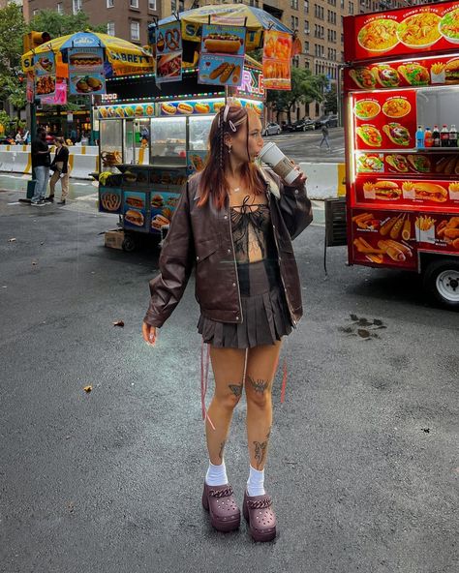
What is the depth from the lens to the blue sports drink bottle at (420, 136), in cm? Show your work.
Edge pixels: (419, 126), (420, 149)
True size across the view ≈ 28.3 cm
Size in pixels = √((420 - 419)² + (149 - 126)²) = 23 px
Focal length ≈ 570 px
Depth = focal length · true size / size in pixels = 570 · 28.3 / 23 = 701.3 cm
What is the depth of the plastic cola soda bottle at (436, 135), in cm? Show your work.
Edge pixels: (435, 125), (436, 147)
True size across the view ≈ 25.5 cm
Size in pixels = √((436 - 435)² + (147 - 125)²) = 22 px
Depth = focal length · true size / size in pixels = 570 · 25.5 / 22 = 660.7 cm
